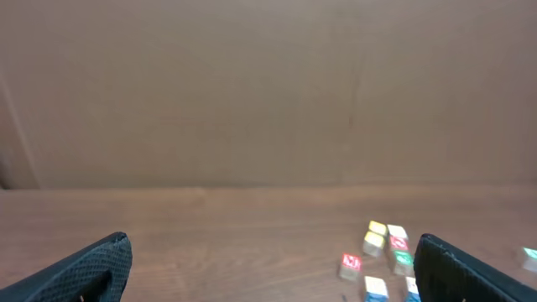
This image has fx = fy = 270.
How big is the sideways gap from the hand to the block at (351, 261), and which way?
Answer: right by 5.7 inches
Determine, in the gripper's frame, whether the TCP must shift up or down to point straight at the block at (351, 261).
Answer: down
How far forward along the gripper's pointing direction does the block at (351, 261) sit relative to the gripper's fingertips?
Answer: 10.9 inches
